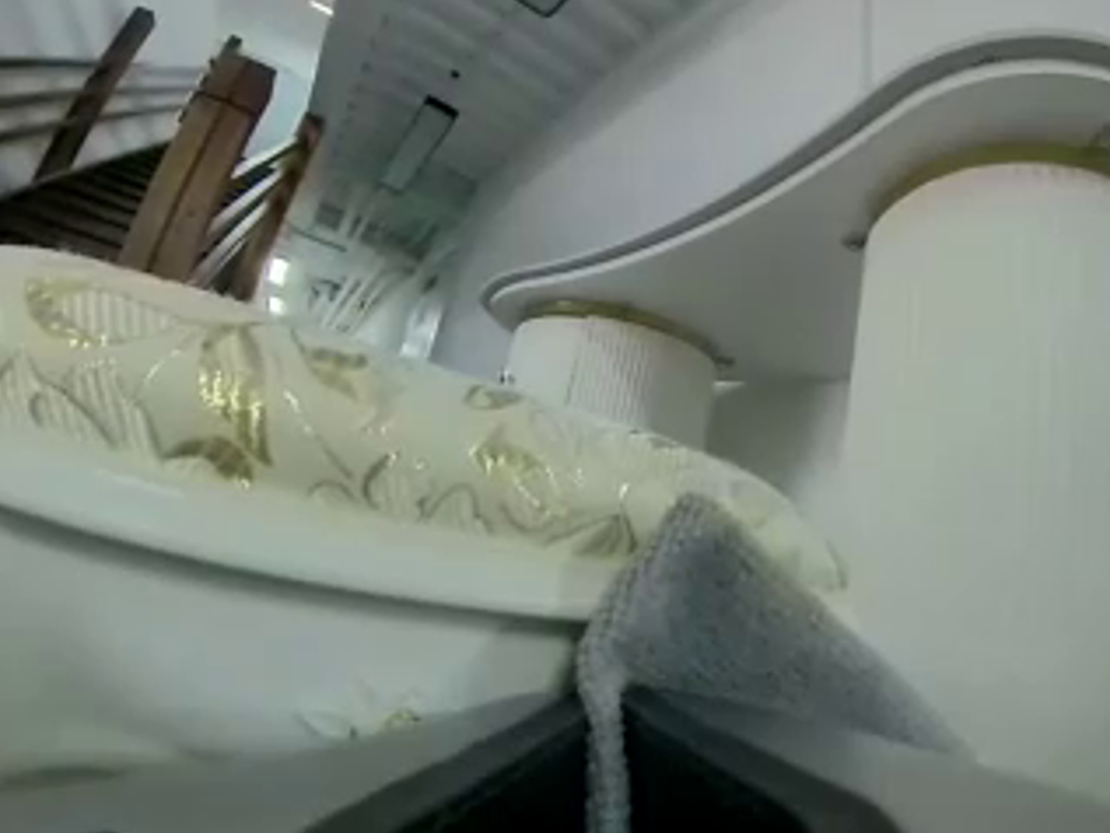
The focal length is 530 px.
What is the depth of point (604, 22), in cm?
210.3
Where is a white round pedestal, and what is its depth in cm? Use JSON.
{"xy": [625, 372], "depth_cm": 83.1}
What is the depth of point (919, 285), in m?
0.365
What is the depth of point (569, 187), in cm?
227.5
